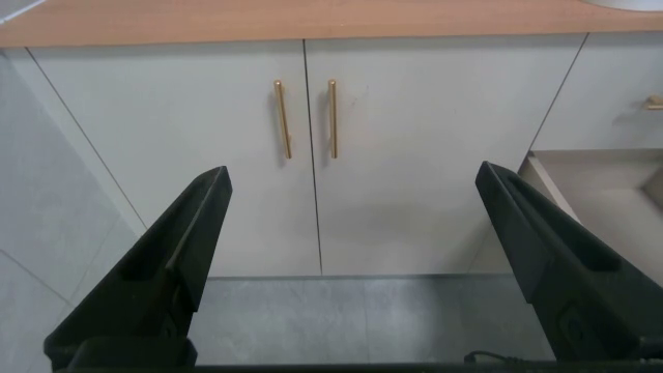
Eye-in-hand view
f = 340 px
Of point 432,292 and the cupboard doors at pixel 311,135, the camera is farther from point 432,292.
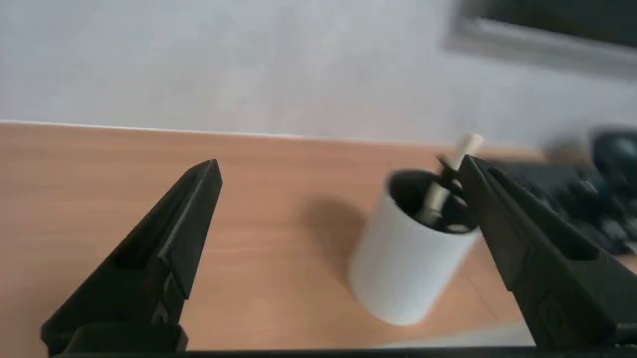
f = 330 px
Of the holder at pixel 410,253 and point 88,101, the camera is farther from point 88,101.
